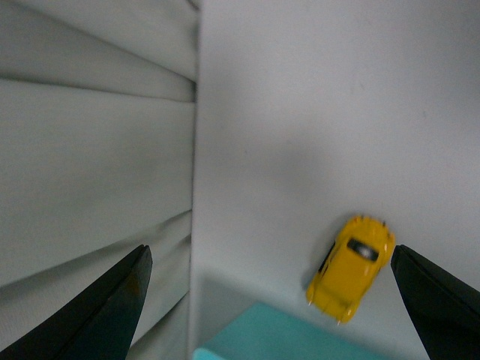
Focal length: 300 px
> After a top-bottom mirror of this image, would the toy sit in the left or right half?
Right
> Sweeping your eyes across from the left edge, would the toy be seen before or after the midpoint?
After
